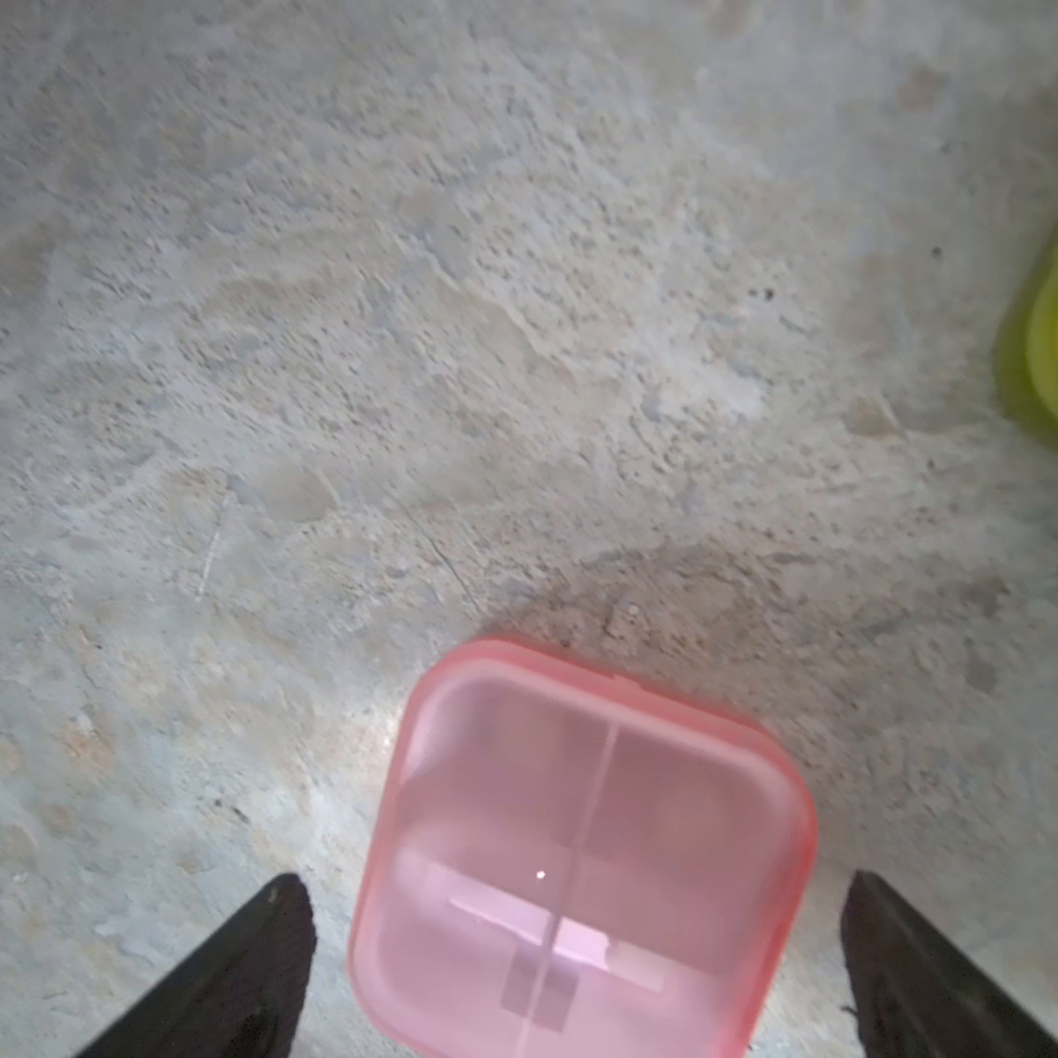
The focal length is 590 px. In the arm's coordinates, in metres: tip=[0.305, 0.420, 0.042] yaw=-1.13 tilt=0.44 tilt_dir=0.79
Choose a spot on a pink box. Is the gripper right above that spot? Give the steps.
Pink box: pixel (595, 846)
Going straight down, the gripper lands at: (590, 822)
Error right in the image ≈ 0.001 m
Error up in the image ≈ -0.005 m
Image right, in the arm's axes = (cos(yaw), sin(yaw)) = (cos(-1.13), sin(-1.13)) = (0.427, -0.904)
Image up, in the arm's axes = (-sin(yaw), cos(yaw)) = (0.904, 0.427)
Move = error right * image right + error up * image up = 0.001 * (0.427, -0.904) + (-0.005) * (0.904, 0.427) = (-0.004, -0.003) m
Goal = tip + move = (0.305, 0.420) + (-0.004, -0.003) = (0.301, 0.417) m
Length of the move = sqrt((-0.004)^2 + (-0.003)^2) = 0.005 m
Lined up (within 0.02 m)? 0.005 < 0.02, so yes
